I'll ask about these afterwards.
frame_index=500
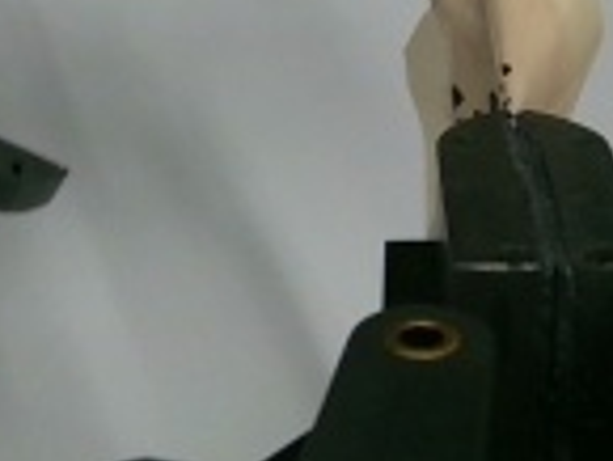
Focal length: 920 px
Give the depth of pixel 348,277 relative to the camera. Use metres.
Around 0.30m.
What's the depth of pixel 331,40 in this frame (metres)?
Around 0.36m.
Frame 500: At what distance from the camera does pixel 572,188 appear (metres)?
Around 0.09m.
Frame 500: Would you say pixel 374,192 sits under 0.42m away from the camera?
Yes.
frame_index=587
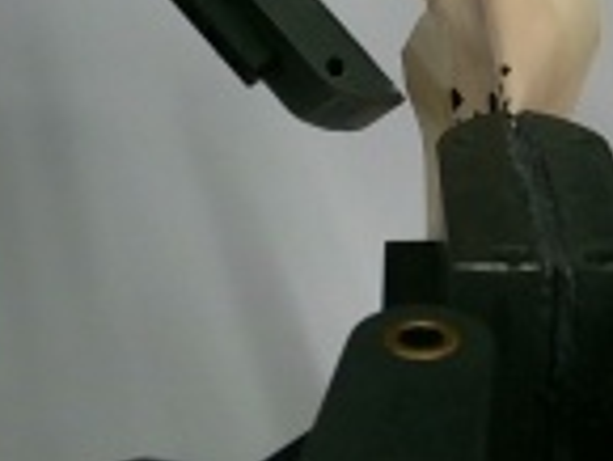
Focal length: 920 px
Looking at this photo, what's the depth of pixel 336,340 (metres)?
Around 0.31m.
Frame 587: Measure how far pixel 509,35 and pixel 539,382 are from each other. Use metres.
Around 0.04m.
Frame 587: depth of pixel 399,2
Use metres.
Around 0.40m.
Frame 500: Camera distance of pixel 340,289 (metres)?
Around 0.30m.
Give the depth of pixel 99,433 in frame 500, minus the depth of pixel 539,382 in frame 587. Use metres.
0.20m.
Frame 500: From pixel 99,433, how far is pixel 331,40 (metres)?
Around 0.17m.
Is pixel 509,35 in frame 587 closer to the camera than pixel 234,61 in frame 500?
Yes.
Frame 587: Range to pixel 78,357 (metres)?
Around 0.32m.
